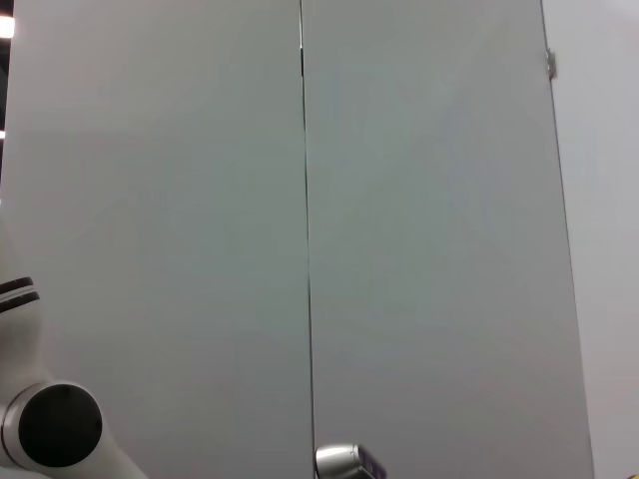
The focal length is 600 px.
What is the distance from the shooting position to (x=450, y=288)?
0.861 metres

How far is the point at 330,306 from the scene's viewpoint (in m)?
0.820

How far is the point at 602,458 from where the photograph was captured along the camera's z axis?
2.750ft

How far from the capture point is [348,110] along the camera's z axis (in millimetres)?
882

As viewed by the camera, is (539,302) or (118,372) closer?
(118,372)

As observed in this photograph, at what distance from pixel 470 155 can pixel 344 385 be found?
389 millimetres

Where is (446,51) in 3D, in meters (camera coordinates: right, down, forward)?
(0.185, -0.292, 0.936)

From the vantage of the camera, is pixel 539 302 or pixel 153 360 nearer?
pixel 153 360

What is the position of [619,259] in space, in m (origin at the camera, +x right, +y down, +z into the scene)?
(0.396, 0.026, 0.825)

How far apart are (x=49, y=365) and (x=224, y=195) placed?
0.985 feet

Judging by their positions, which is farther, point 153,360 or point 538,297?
point 538,297

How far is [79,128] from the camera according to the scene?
79.6cm

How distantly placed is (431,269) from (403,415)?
20.4 cm

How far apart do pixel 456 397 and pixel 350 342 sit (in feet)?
0.541

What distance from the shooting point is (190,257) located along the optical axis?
79.3 centimetres

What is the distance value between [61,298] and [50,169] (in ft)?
0.548

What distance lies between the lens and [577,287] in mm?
897

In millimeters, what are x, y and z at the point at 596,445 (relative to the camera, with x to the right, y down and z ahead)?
(376, 285, 849)

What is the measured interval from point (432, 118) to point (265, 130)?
254mm

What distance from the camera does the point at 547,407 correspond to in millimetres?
856

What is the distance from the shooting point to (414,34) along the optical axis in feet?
3.055
